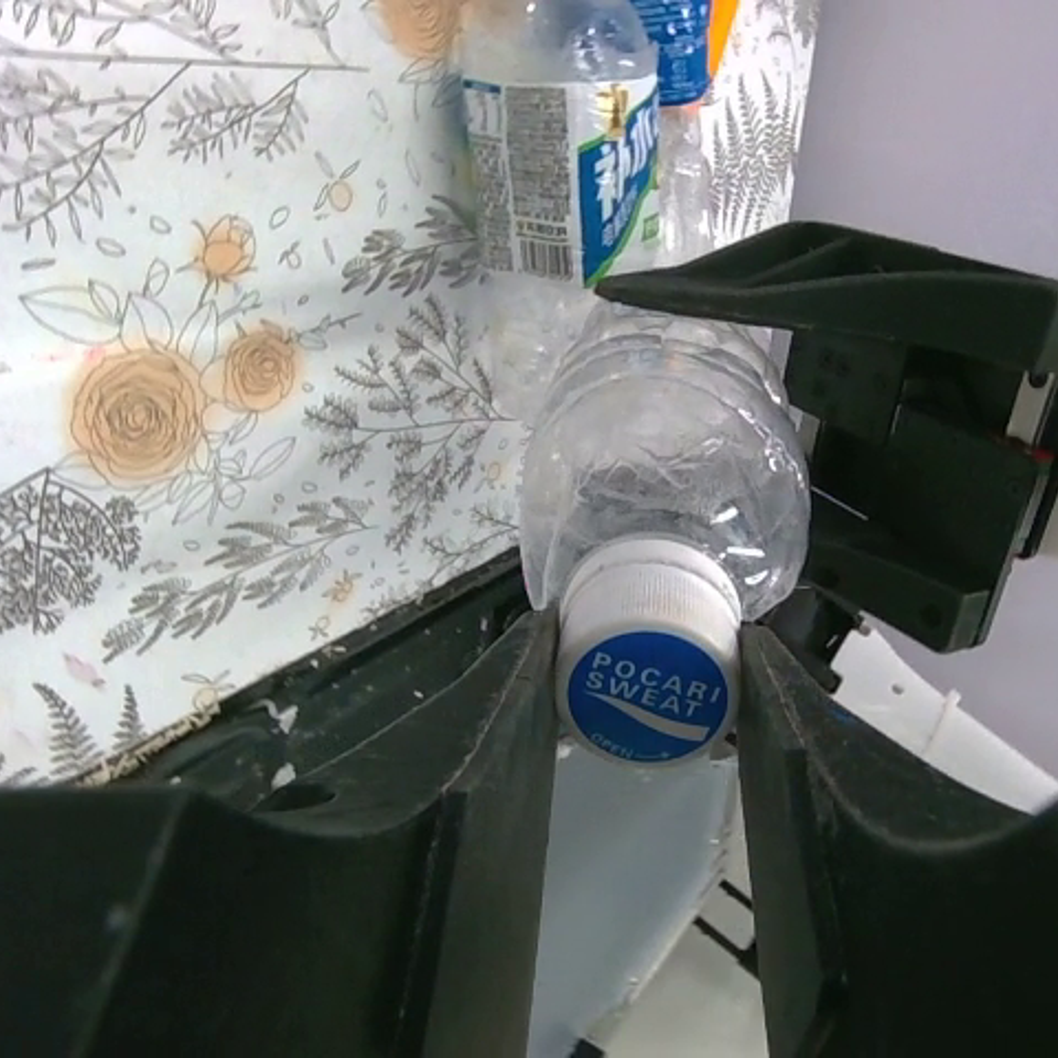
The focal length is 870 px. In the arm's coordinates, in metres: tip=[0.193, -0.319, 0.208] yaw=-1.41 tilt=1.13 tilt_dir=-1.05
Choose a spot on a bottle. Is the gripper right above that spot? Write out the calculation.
Bottle: at (662, 501)
Spot straight below the gripper: (16, 431)
Gap right in the image ~ 0.023 m
Gap up in the image ~ 0.013 m (as if seen from straight overhead; perspective puts the point's pixel below the landing spot)
Image right, in the arm's axes = (cos(yaw), sin(yaw)) = (cos(-1.41), sin(-1.41)) = (0.160, -0.987)
Image up, in the arm's axes = (-sin(yaw), cos(yaw)) = (0.987, 0.160)
Move = gap right * image right + gap up * image up = 0.023 * (0.160, -0.987) + 0.013 * (0.987, 0.160) = (0.017, -0.021) m
Goal = tip + move = (0.193, -0.319) + (0.017, -0.021) = (0.210, -0.340) m
Length of the move = sqrt(0.017**2 + (-0.021)**2) = 0.027 m
Lined up (within 0.02 m)? 0.027 >= 0.02, so no
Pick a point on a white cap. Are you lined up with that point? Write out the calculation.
White cap: at (653, 611)
Spot straight below the gripper: (16, 431)
Gap right in the image ~ -0.011 m (as if seen from straight overhead; perspective puts the point's pixel right of the landing spot)
Gap up in the image ~ 0.017 m (as if seen from straight overhead; perspective puts the point's pixel below the landing spot)
Image right, in the arm's axes = (cos(yaw), sin(yaw)) = (cos(-1.41), sin(-1.41)) = (0.160, -0.987)
Image up, in the arm's axes = (-sin(yaw), cos(yaw)) = (0.987, 0.160)
Move = gap right * image right + gap up * image up = -0.011 * (0.160, -0.987) + 0.017 * (0.987, 0.160) = (0.015, 0.014) m
Goal = tip + move = (0.193, -0.319) + (0.015, 0.014) = (0.208, -0.305) m
Length of the move = sqrt(0.015**2 + 0.014**2) = 0.021 m
Lined up (within 0.02 m)? 0.021 >= 0.02, so no
